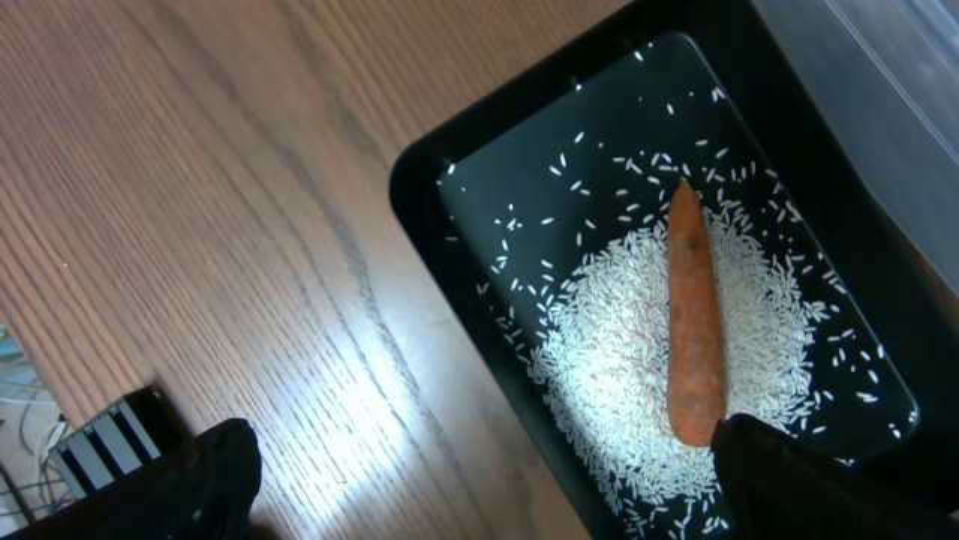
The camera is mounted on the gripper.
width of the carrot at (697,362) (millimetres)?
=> 24 millimetres
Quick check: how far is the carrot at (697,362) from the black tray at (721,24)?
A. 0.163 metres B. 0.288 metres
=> A.
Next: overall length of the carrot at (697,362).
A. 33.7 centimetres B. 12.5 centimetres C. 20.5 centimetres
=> B.
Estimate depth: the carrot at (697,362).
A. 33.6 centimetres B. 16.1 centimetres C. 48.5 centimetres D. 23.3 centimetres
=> D.
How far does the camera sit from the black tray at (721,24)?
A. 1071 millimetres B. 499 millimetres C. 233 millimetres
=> C.
